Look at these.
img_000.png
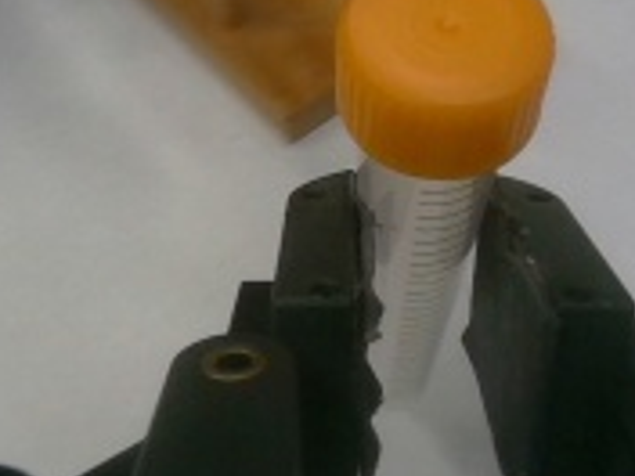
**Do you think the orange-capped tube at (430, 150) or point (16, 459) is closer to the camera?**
the orange-capped tube at (430, 150)

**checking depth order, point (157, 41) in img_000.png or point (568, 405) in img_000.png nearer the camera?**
point (568, 405) in img_000.png

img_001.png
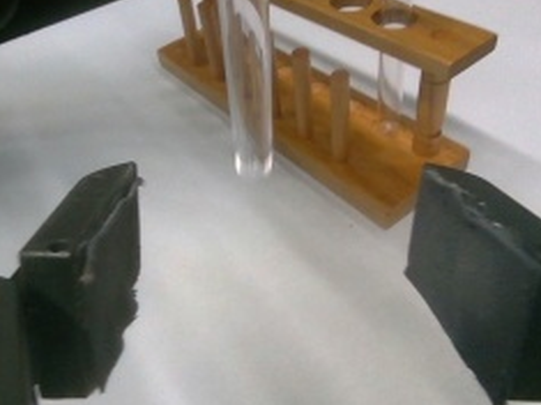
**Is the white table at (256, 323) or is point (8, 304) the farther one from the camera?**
the white table at (256, 323)

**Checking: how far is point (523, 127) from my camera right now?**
12.4 in

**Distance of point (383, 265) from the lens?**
10.0 in

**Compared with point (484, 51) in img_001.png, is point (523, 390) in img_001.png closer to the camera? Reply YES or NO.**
YES

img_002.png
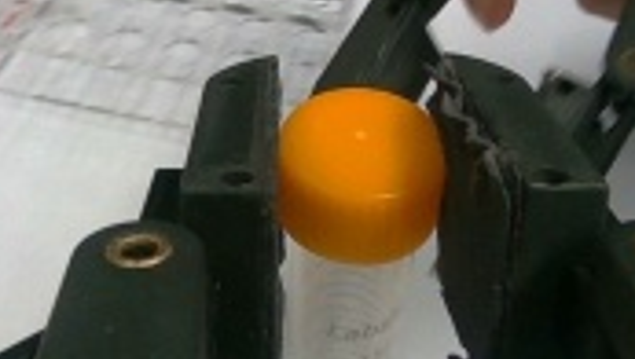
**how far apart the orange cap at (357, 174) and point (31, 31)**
9.8 in

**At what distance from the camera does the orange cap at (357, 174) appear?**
3.4 in

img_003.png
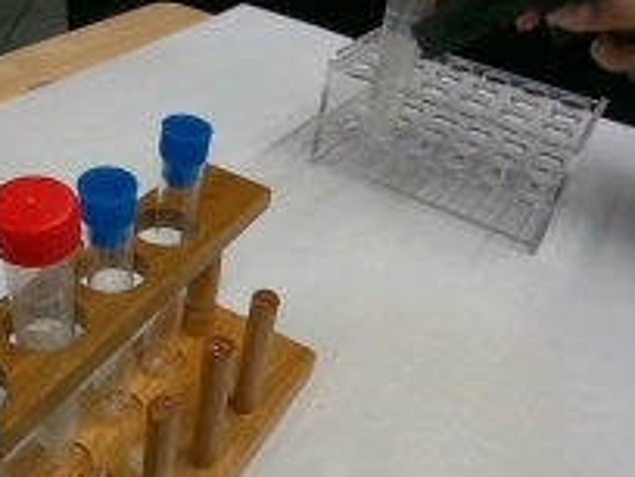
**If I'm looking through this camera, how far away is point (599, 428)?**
12.1 in

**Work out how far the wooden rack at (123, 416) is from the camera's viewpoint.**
9.6 in

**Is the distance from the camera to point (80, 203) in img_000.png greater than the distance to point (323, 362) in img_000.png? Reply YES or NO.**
YES

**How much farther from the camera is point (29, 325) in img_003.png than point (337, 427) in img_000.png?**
3.4 in

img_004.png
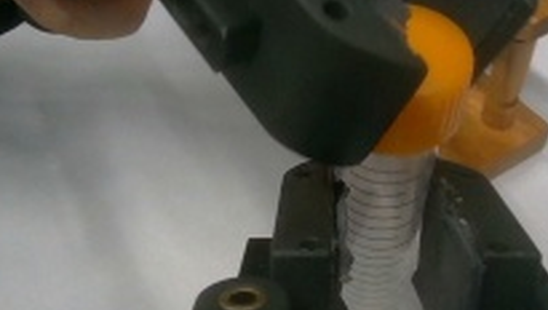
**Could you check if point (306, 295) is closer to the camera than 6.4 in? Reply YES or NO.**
YES

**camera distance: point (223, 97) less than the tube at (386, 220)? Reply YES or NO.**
NO

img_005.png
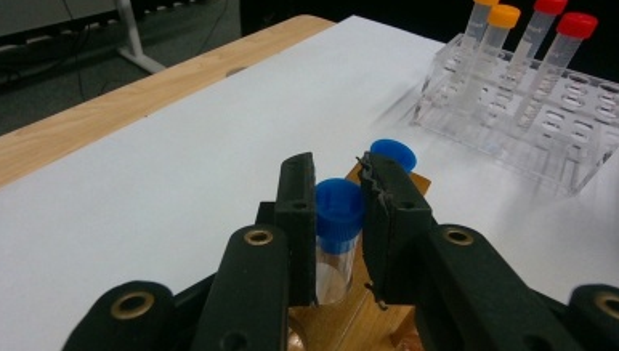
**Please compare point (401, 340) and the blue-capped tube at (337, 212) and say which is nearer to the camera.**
the blue-capped tube at (337, 212)

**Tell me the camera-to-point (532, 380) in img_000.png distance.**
3.1 in

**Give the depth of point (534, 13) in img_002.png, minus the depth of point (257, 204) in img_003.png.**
6.0 in

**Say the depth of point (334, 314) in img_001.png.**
9.4 in

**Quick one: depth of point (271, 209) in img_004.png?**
9.9 in

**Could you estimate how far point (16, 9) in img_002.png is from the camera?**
11.5 in

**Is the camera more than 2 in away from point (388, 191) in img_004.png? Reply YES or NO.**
YES

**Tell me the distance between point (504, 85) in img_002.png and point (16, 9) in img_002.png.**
9.6 in

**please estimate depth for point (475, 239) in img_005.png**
2.8 in

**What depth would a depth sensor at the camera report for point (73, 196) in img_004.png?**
10.5 in

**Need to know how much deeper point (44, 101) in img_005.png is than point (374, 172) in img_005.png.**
50.4 in

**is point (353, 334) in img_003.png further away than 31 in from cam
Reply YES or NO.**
NO

